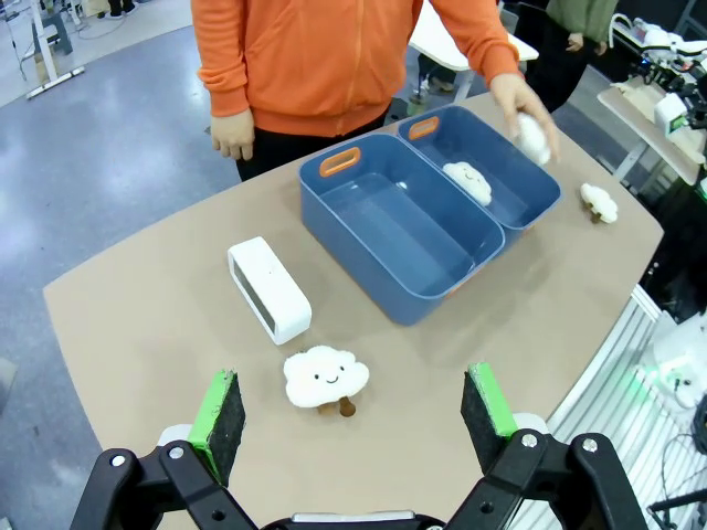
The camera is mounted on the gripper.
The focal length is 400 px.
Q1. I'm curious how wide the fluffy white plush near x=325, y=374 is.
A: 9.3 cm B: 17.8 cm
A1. A

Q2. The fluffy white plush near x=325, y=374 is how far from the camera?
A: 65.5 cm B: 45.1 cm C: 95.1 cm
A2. B

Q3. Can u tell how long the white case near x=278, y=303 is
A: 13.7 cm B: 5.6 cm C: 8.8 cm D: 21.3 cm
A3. A

